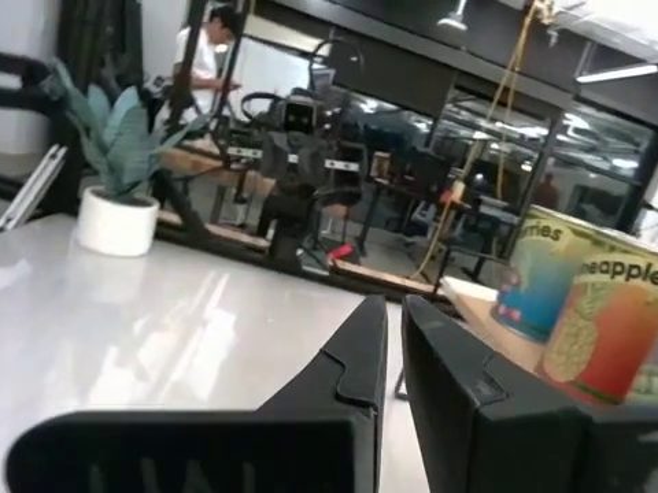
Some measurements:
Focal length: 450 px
### Where along the depth axis is the spot at pixel x=85, y=252, counting from the camera in meters?
About 0.62 m.

### Where along the depth axis is the spot at pixel x=514, y=45, counting from the camera in meters?
About 4.05 m.

### Where along the depth axis is the spot at pixel x=542, y=67, counting from the camera in meters?
About 4.09 m.

### Where along the depth axis is the spot at pixel x=361, y=85, counting from the camera in meters?
About 4.14 m.

### Where along the depth axis is the spot at pixel x=577, y=76, counting from the camera in meters?
About 4.08 m.

### Where along the depth axis is the spot at pixel x=539, y=19, counting from the camera in meters?
About 3.99 m.

### Can you tell if the spot at pixel x=643, y=175 is more than 2 m away from the camera?
Yes.

### Give me the direct distance from the spot at pixel x=361, y=85 to the spot at pixel x=514, y=45. Use meters.
About 1.49 m.

